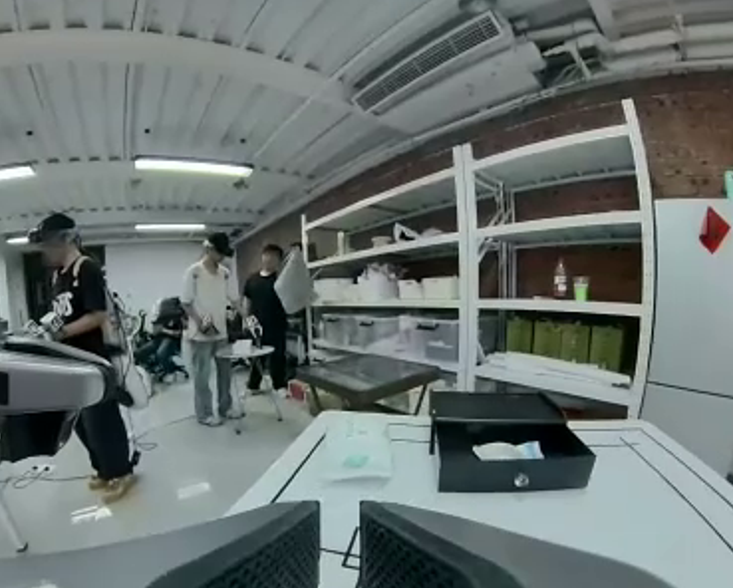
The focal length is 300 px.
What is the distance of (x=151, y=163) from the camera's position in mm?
2542

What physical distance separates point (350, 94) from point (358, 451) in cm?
284.9

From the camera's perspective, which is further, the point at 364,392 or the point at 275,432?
the point at 275,432

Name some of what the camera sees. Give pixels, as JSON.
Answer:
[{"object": "box", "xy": [513, 443]}]

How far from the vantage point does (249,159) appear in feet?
12.179

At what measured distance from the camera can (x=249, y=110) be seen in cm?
268.0

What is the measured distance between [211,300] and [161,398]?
68.59 inches

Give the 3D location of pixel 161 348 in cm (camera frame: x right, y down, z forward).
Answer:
(-292.4, 69.8, 368.9)

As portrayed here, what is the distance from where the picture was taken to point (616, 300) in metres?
1.724

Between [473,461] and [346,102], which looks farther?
[346,102]

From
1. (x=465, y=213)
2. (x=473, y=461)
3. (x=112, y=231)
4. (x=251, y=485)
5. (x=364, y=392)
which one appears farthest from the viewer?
(x=112, y=231)

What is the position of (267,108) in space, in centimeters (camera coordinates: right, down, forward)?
(-92.3, -184.9, 269.8)

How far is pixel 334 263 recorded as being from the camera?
301.4 centimetres

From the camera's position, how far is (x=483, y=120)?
246.0 cm

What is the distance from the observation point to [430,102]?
2309mm

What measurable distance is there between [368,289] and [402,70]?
1.773 m

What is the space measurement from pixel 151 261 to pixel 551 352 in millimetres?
6384

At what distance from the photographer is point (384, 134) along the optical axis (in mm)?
3323
